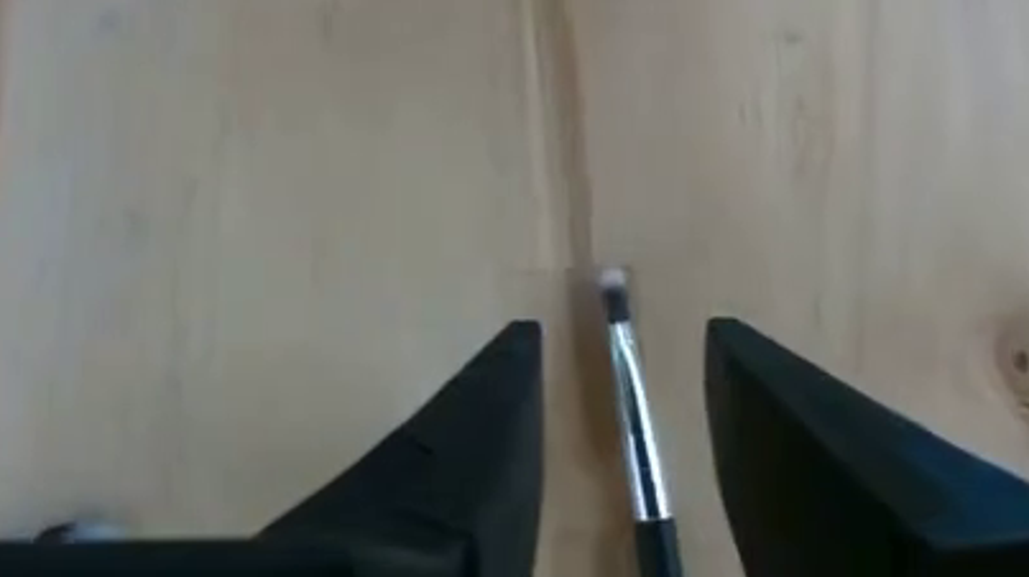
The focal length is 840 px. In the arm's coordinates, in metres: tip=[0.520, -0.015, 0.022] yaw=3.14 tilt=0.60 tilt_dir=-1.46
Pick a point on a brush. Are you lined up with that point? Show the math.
Brush: pixel (652, 509)
Spot straight below the gripper: (637, 370)
Offset right in the picture: about 0.002 m
Offset up in the picture: about -0.022 m
Picture right, in the arm's axes = (cos(yaw), sin(yaw)) = (cos(3.14), sin(3.14)) = (-1.000, 0.002)
Picture up, in the arm's axes = (-sin(yaw), cos(yaw)) = (-0.002, -1.000)
Move = offset right * picture right + offset up * picture up = 0.002 * (-1.000, 0.002) + (-0.022) * (-0.002, -1.000) = (-0.002, 0.022) m
Goal = tip + move = (0.520, -0.015) + (-0.002, 0.022) = (0.518, 0.007) m
Length of the move = sqrt((-0.002)^2 + 0.022^2) = 0.022 m
Lined up (within 0.02 m)? 0.022 >= 0.02, so no
